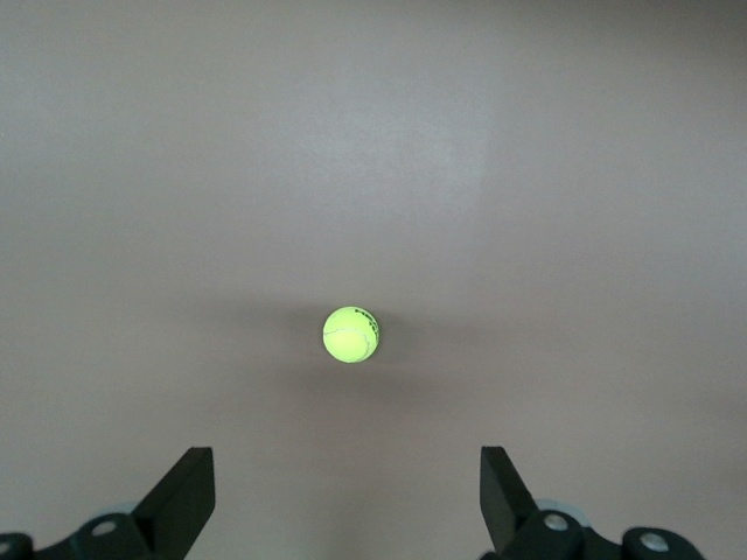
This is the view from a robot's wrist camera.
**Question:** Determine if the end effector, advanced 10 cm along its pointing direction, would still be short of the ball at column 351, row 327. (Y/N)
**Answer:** Y

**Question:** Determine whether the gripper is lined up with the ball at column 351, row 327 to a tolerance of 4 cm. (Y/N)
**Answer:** Y

